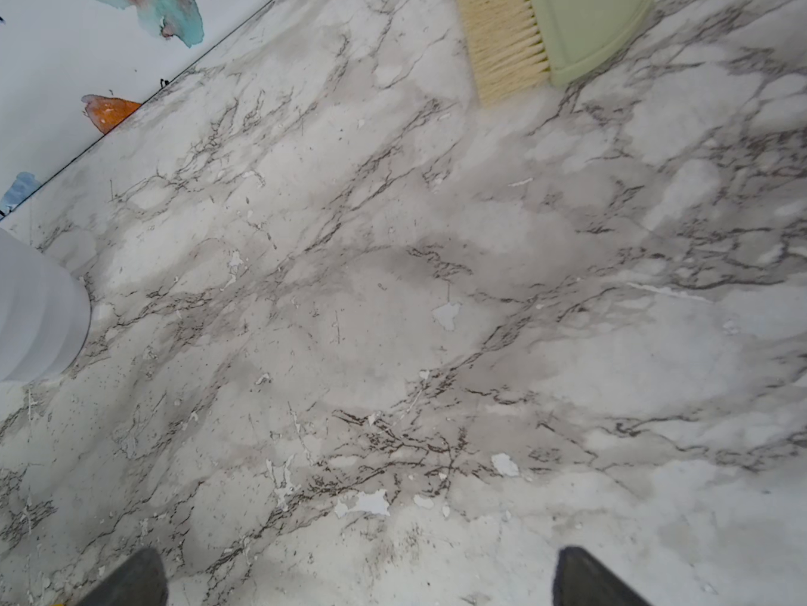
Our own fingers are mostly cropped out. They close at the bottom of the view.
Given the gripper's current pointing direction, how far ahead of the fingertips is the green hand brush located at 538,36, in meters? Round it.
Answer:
Around 0.22 meters.
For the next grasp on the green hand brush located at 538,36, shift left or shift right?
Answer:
Right.
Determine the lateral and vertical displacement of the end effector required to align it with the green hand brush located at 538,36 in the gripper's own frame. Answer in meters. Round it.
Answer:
Right 0.11 meters, up 0.13 meters.
